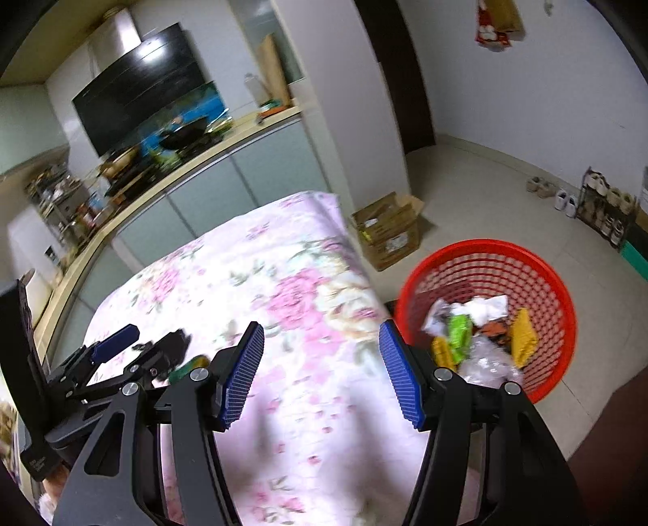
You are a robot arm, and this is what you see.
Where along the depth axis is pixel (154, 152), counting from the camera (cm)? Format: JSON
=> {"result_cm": 126.2}
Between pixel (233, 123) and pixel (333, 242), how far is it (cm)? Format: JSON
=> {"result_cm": 149.0}
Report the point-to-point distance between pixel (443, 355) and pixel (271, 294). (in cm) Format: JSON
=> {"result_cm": 21.5}
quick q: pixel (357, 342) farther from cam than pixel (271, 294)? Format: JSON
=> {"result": false}
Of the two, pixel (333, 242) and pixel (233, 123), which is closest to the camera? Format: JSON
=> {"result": "pixel (333, 242)"}
